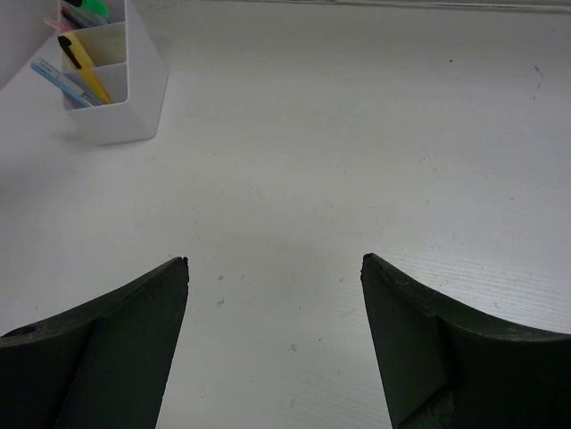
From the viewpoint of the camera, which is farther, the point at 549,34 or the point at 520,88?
the point at 549,34

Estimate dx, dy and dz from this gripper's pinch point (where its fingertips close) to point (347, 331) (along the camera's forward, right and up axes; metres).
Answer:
(0.187, 0.063, -0.090)

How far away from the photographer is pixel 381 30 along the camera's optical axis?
532 millimetres

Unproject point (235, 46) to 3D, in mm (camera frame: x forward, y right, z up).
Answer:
(568, -85, 275)

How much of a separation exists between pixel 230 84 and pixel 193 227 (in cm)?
23.9

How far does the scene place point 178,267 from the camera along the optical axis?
0.136m

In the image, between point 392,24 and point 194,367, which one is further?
point 392,24

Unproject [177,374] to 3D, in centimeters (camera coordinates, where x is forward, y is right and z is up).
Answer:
(34.1, -10.7, -15.4)

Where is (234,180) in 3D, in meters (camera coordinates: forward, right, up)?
(0.442, -0.066, 0.046)

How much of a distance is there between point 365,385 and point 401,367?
24.2 centimetres

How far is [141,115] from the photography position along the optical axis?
0.462 m

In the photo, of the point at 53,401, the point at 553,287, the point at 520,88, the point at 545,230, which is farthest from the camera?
the point at 520,88

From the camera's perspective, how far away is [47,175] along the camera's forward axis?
1.635 feet

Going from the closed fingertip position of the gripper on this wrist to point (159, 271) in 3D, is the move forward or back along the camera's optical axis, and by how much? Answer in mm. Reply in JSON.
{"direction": "back", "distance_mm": 27}

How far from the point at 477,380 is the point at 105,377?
3.10 inches

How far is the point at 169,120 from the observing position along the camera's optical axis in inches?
20.12

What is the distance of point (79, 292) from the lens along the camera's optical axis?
40.1cm

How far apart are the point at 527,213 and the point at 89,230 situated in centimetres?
50.6

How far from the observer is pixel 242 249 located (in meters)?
0.395

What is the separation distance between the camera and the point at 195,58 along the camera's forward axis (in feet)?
1.869

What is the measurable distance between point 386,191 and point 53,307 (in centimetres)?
40.1

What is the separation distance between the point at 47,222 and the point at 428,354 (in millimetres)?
513

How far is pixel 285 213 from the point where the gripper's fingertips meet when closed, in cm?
26.0

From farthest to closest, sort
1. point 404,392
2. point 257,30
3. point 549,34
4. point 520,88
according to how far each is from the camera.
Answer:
point 257,30
point 549,34
point 520,88
point 404,392

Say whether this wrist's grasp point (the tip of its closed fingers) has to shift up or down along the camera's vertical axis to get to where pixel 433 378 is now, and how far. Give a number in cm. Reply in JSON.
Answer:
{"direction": "down", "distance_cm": 1.7}

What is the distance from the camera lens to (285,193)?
1.381 ft

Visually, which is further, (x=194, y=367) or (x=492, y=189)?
(x=492, y=189)
